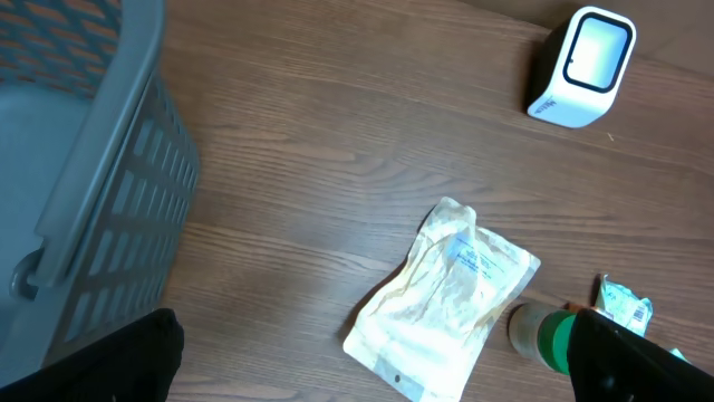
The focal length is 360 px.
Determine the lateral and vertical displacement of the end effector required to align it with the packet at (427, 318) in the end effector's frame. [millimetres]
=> Right 80 mm and down 230 mm.
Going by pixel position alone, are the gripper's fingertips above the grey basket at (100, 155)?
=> No.
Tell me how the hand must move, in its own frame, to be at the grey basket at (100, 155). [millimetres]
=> Left 112 mm, up 21 mm and forward 79 mm.
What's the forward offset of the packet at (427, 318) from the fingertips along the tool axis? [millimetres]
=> 243 mm.
